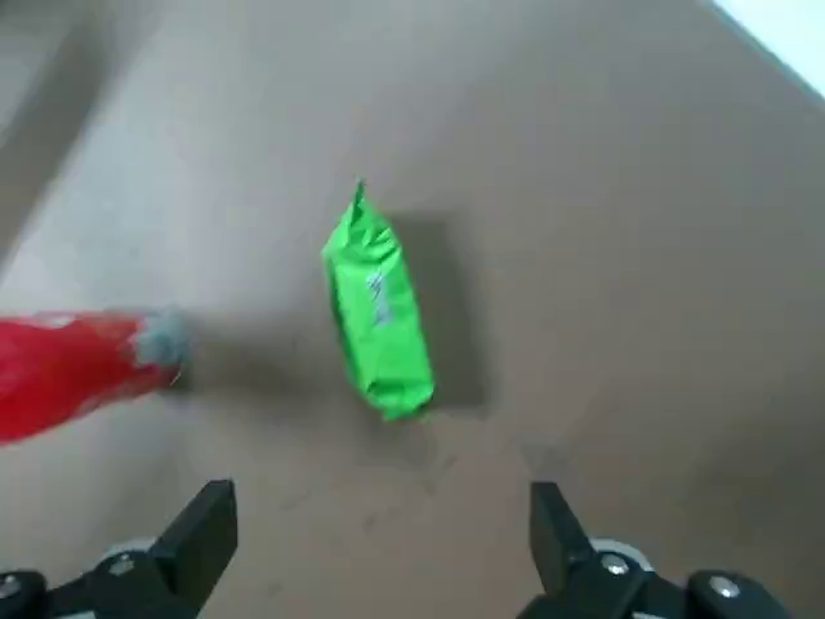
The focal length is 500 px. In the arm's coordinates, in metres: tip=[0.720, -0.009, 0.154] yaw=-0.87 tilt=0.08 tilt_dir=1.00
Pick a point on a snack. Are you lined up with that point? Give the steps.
Snack: pixel (377, 311)
Where the gripper would land: (403, 411)
Gap right in the picture: about -0.013 m
Gap up in the picture: about 0.051 m
Picture right, in the arm's axes = (cos(yaw), sin(yaw)) = (cos(-0.87), sin(-0.87)) = (0.645, -0.764)
Picture up, in the arm's axes = (-sin(yaw), cos(yaw)) = (0.764, 0.645)
Move = gap right * picture right + gap up * picture up = -0.013 * (0.645, -0.764) + 0.051 * (0.764, 0.645) = (0.031, 0.043) m
Target = tip + move = (0.720, -0.009) + (0.031, 0.043) = (0.751, 0.034) m
Length of the move = sqrt(0.031^2 + 0.043^2) = 0.053 m
Lined up (within 0.02 m)? 0.053 >= 0.02, so no
